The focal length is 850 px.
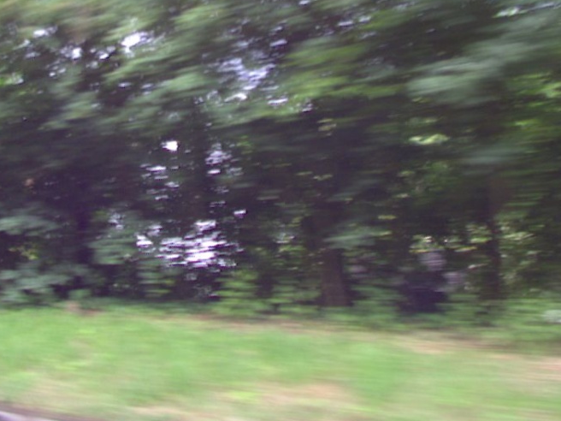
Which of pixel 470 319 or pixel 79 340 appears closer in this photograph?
pixel 79 340

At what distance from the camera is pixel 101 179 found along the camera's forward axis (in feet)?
42.1

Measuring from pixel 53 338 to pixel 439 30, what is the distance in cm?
458

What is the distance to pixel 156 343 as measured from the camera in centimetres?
767

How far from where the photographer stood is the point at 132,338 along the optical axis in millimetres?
7839

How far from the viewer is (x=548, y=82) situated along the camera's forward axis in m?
6.99

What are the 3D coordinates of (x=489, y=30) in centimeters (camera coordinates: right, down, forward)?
(187, -161, 830)

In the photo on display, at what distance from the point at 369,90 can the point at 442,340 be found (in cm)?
283

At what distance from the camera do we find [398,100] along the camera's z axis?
8143 mm

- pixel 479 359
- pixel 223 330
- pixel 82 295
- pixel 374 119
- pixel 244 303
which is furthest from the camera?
pixel 82 295

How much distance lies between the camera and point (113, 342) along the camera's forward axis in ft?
25.6

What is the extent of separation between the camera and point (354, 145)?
10.1 meters

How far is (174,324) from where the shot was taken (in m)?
8.48

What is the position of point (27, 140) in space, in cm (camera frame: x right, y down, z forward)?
(-337, -91, 1103)

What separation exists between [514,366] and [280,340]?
6.67 feet

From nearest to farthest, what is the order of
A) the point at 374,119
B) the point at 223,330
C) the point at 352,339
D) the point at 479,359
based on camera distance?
the point at 479,359 → the point at 352,339 → the point at 223,330 → the point at 374,119

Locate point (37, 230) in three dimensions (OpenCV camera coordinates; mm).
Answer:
(-3228, 256, 10999)

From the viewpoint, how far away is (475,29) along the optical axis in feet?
27.2

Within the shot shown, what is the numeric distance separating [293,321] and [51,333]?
281 centimetres

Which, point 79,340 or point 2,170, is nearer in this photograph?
point 79,340

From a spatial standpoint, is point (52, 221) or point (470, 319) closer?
point (470, 319)

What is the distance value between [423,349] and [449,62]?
2.39m

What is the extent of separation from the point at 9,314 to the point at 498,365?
548cm
